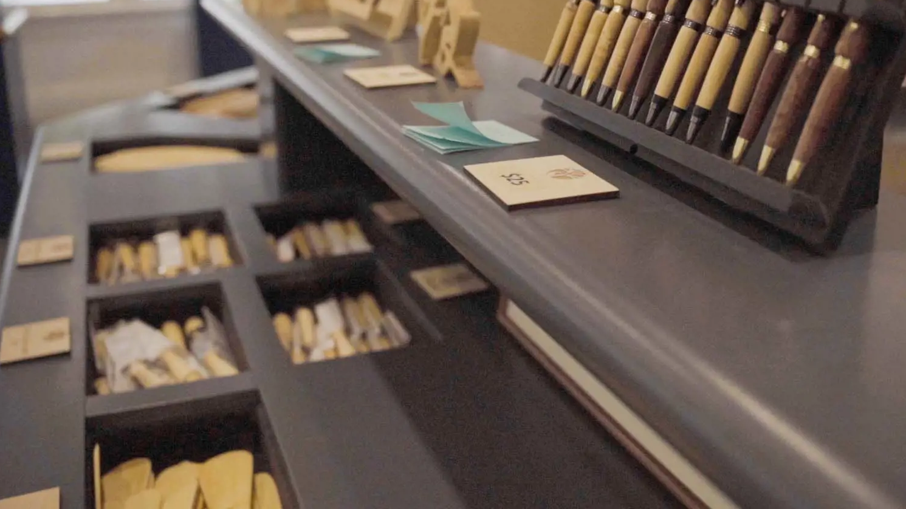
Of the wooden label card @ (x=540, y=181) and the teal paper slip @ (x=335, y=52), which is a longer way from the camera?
From the camera's viewpoint, the farther of the wooden label card @ (x=540, y=181) and the teal paper slip @ (x=335, y=52) is the teal paper slip.
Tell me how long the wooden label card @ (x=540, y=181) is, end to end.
Measured along its longest side, the wooden label card @ (x=540, y=181) is about 9.0 cm.
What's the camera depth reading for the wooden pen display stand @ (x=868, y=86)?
The distance from the camera to the wooden pen display stand @ (x=868, y=86) is 76.3 cm.
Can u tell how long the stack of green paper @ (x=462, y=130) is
The object referred to as the stack of green paper @ (x=462, y=130) is roughly 8.7 cm long.
